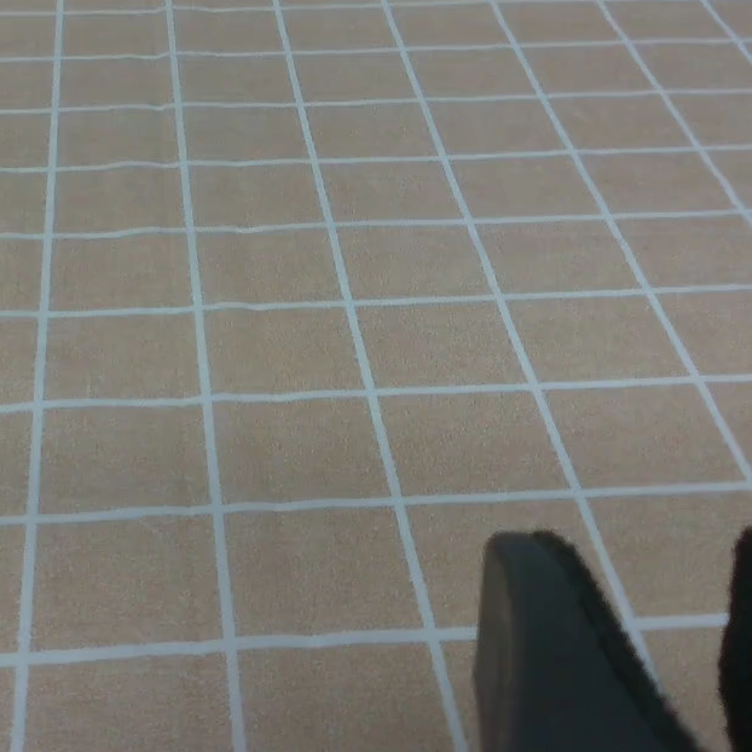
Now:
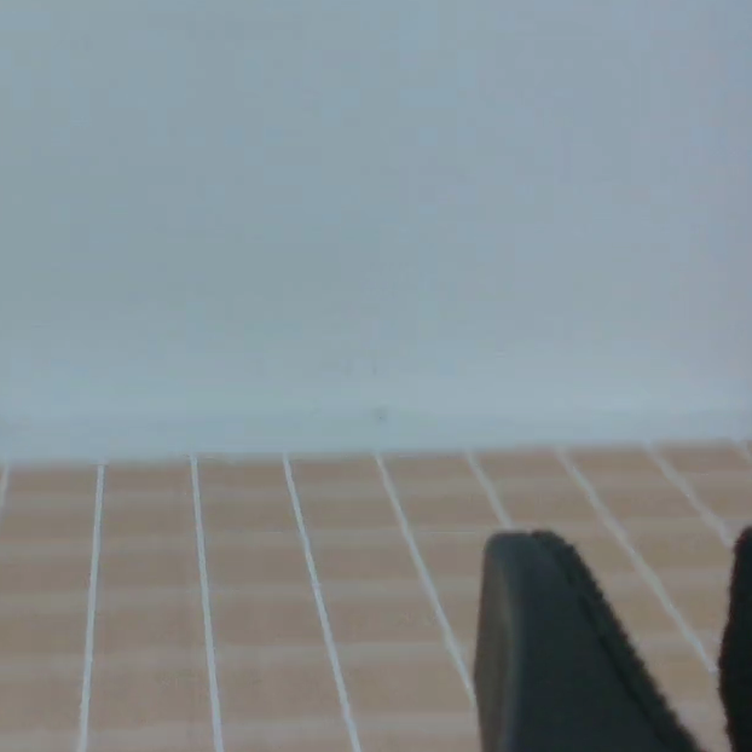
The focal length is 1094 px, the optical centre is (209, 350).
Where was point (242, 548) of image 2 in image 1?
[220, 63]
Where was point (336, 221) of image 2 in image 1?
out of view
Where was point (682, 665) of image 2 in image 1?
[686, 177]
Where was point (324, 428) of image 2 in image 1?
out of view
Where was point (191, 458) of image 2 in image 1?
out of view
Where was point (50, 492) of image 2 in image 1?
[5, 4]
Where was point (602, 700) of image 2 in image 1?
on the gripper
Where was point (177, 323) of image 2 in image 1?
out of view
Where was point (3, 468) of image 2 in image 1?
out of view
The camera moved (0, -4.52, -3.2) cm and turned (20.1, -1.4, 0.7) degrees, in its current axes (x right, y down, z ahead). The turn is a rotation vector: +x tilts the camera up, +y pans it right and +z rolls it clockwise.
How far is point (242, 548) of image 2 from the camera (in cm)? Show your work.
Match in image 1: (220, 63)
Lens distortion: small
Without the rotation = (220, 63) rotated by (-20.1, 1.4, -0.7) degrees = (245, 453)
Disparity in y = 453 − 548 = -95 px
Pixels from centre = 453 − 350 = 103 px
Depth = (focal length × move down − pixels from centre × move ahead) / disparity = (1094 × (-4.52) − 103 × (-3.2)) / (-95) = (-4944.88 − (-329.6)) / (-95) = -4615.28 / (-95) = 48.6 cm
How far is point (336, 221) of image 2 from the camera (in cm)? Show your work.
Match in image 1: out of view, so can't triangulate
Estimated depth ≈ 56.0 cm
